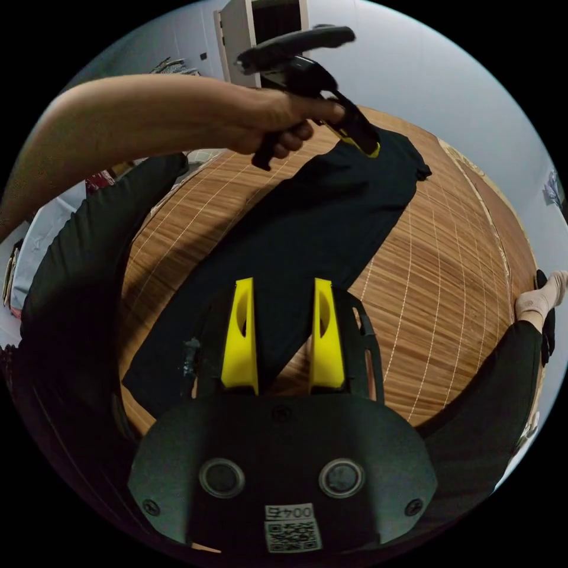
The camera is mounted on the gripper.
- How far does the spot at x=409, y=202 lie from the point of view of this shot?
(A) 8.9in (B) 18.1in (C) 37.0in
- A
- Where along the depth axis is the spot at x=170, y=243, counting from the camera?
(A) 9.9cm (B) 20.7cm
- B
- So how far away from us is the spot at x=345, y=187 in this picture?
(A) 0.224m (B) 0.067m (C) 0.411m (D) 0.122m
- A
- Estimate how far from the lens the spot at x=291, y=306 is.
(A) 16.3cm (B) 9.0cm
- A
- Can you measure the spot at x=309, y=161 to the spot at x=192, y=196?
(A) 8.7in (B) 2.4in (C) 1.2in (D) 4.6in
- A
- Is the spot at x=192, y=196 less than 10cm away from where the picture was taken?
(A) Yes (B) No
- B
